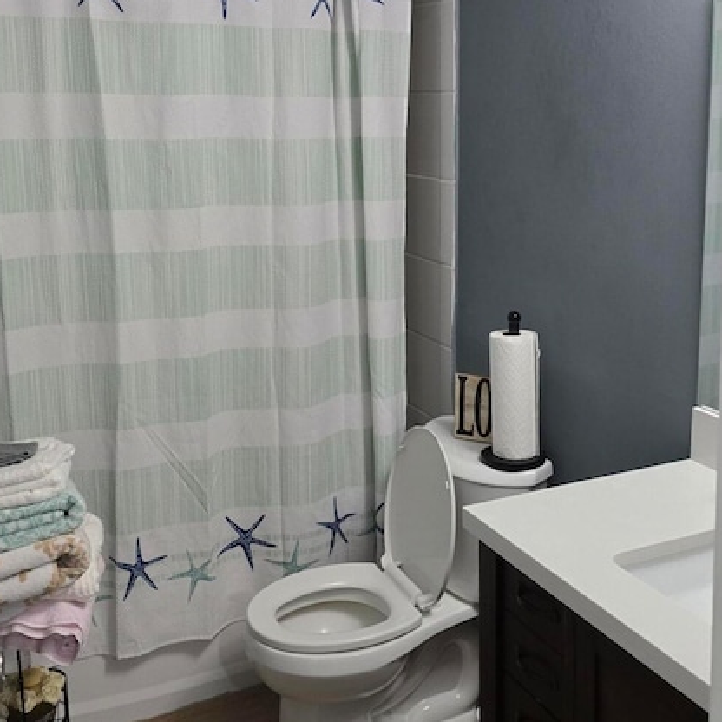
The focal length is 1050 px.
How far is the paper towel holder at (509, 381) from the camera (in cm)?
237.9
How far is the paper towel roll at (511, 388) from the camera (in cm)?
235.4
